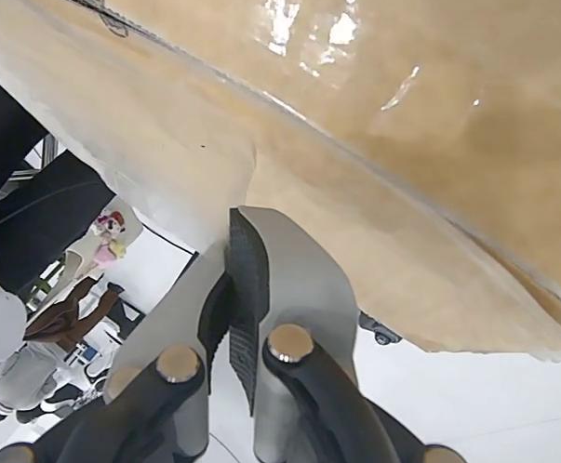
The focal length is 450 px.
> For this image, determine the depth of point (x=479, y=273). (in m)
0.119 m
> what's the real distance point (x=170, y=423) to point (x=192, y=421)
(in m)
0.006 m
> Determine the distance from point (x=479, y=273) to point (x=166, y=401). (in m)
0.085 m
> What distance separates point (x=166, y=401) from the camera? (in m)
0.076 m
